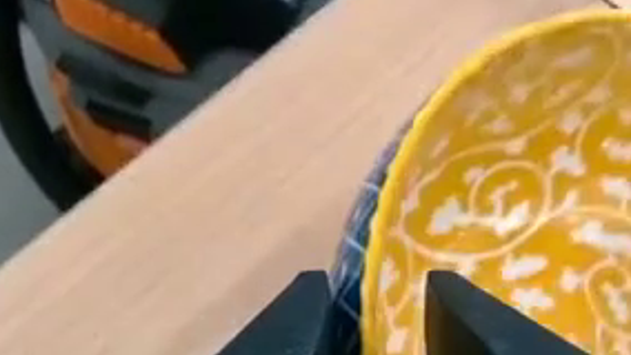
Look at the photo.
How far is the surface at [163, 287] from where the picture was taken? Looks like 7.7 in.
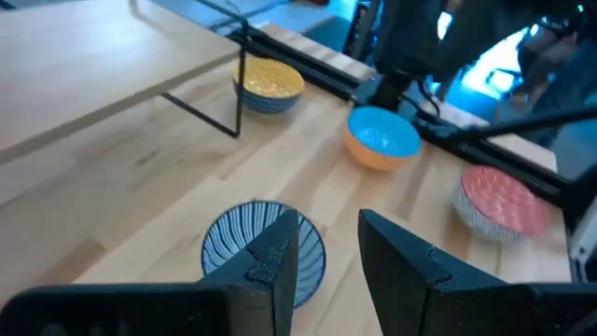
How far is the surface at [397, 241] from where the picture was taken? Looks like 3.1 in.
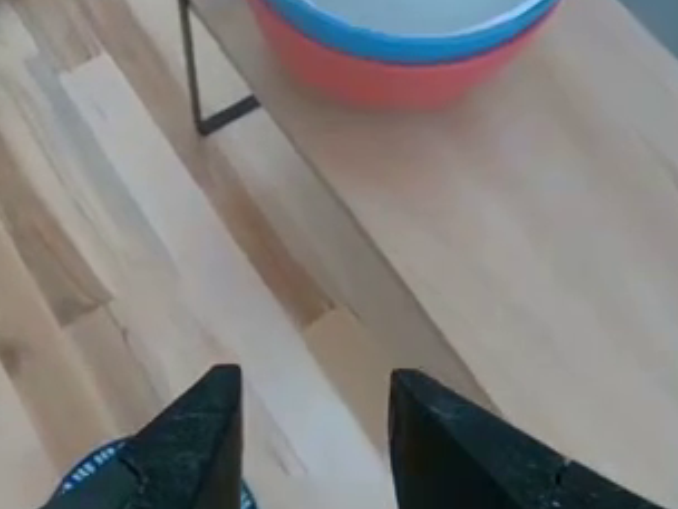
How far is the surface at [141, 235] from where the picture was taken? Looks like 19.6 in.
